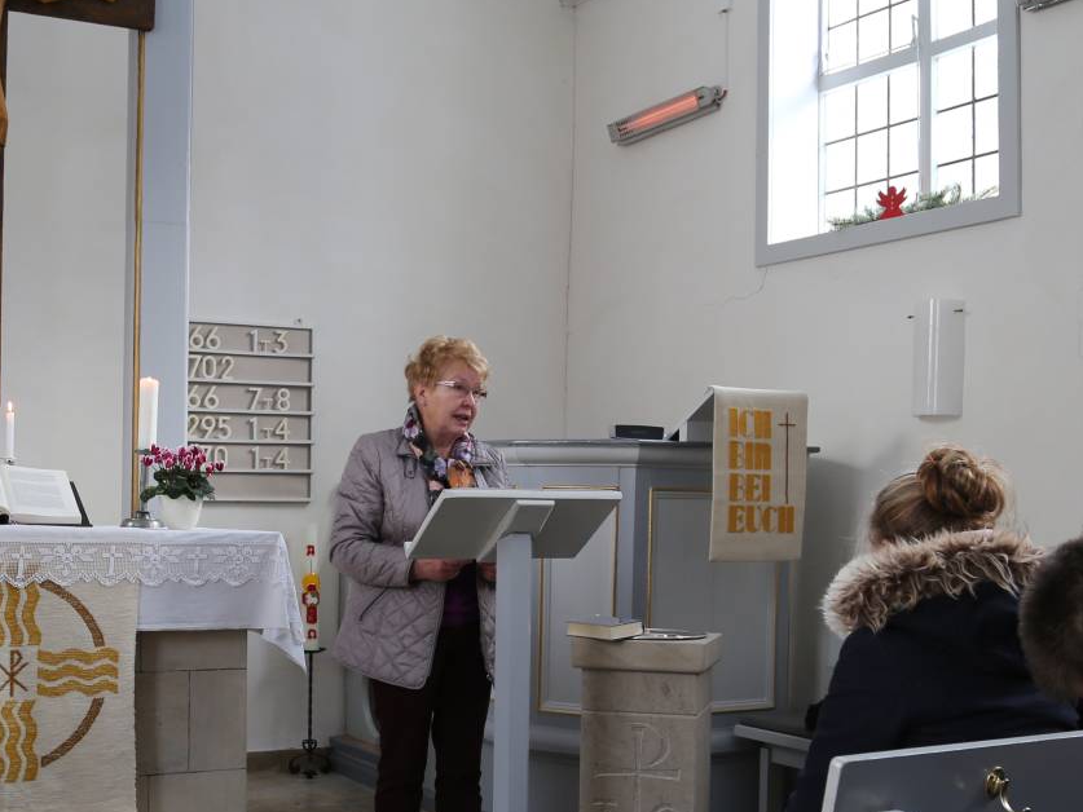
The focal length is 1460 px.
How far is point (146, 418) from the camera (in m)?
4.453
